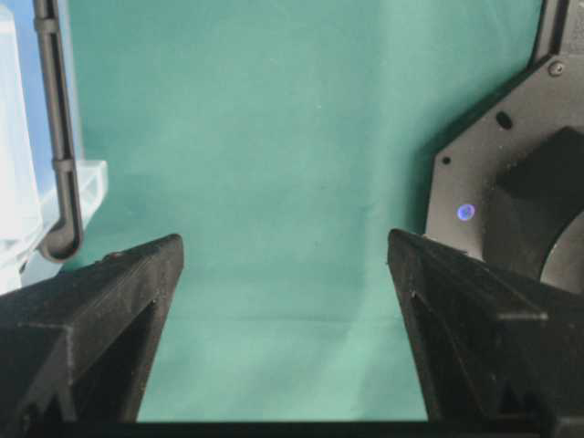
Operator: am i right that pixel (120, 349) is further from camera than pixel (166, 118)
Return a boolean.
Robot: False
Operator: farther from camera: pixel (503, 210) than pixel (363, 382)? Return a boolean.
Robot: False
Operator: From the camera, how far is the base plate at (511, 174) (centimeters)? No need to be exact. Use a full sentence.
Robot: From the lens, the base plate at (511, 174) is about 35 cm away.
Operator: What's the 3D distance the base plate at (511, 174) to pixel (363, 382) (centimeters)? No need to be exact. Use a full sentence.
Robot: The 3D distance between the base plate at (511, 174) and pixel (363, 382) comes to 19 cm.
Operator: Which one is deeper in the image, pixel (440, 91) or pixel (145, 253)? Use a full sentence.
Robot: Between pixel (145, 253) and pixel (440, 91), the object deeper in the scene is pixel (440, 91).
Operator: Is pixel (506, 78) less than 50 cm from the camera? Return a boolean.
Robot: True
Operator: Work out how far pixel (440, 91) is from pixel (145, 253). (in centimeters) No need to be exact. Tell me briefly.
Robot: Pixel (440, 91) and pixel (145, 253) sit about 26 cm from each other.
